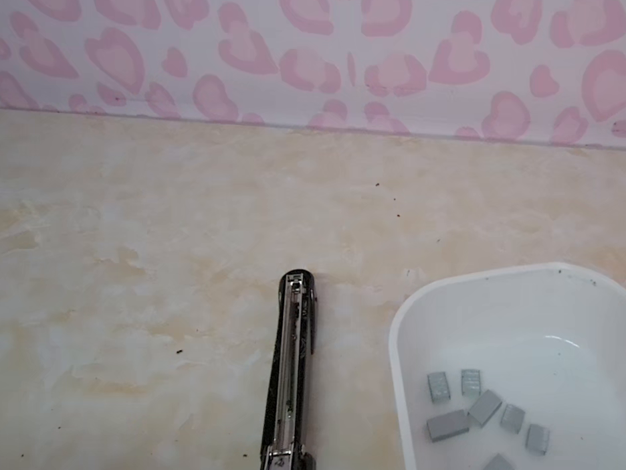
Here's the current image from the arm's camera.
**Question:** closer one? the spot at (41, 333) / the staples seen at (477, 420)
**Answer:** The staples seen at (477, 420)

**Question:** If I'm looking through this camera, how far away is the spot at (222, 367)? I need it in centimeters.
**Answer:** 35.8 centimeters

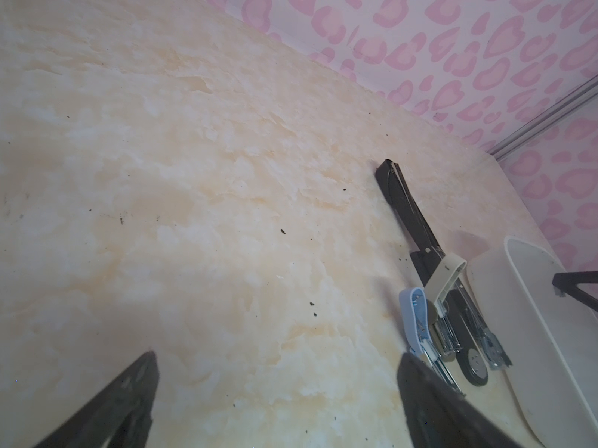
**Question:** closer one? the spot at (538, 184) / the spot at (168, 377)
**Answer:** The spot at (168, 377)

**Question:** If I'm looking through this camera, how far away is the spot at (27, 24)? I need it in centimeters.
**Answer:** 22.4 centimeters

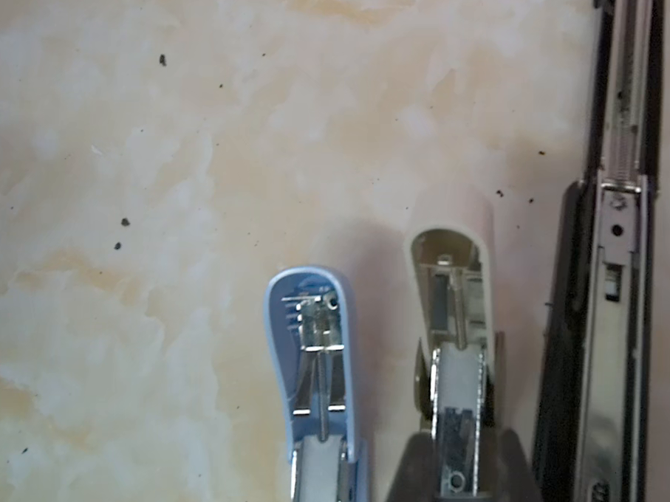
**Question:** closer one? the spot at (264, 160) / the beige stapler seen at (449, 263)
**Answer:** The beige stapler seen at (449, 263)

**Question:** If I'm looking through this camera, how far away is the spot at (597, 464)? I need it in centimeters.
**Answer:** 12.8 centimeters

